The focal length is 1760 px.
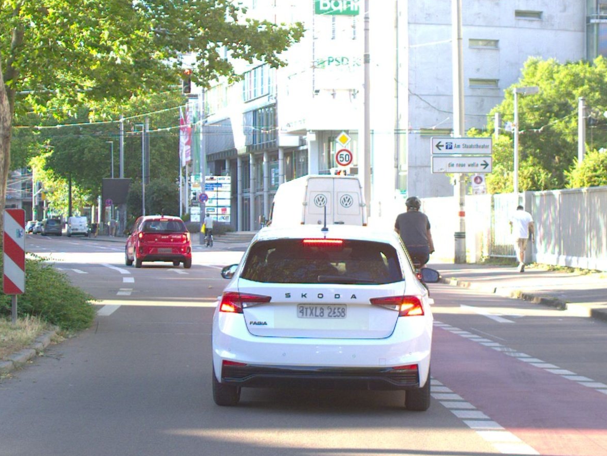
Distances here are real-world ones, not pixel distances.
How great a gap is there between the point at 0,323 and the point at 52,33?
11443mm

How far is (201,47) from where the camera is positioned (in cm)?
3262

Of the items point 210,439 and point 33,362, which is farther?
point 33,362

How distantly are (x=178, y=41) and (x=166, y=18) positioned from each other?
1.74 metres

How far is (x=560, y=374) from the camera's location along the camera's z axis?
17.9 m

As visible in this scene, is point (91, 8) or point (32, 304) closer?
point (32, 304)

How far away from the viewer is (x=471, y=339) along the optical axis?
72.7 feet

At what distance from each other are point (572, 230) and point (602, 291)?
11.2 m

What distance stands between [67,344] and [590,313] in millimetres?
11789

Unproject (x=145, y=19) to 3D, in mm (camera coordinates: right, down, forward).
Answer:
(-2695, -3535, 30058)

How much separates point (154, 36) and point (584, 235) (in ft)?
58.0

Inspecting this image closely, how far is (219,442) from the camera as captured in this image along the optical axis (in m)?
11.6

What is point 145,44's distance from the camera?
2888 centimetres

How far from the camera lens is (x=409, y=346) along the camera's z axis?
12.9 meters

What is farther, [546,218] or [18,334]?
[546,218]

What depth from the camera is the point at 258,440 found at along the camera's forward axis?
11.8m

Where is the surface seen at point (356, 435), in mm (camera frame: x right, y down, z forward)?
(370, 1430, 12244)

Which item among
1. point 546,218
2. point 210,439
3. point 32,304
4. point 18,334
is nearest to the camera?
point 210,439

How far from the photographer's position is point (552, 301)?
32.4 m

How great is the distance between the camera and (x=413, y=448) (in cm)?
1172

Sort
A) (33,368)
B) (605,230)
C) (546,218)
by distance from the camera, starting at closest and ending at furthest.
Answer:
(33,368), (605,230), (546,218)

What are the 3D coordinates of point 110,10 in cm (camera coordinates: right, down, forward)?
(-327, -365, 2971)

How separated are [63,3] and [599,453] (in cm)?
1923
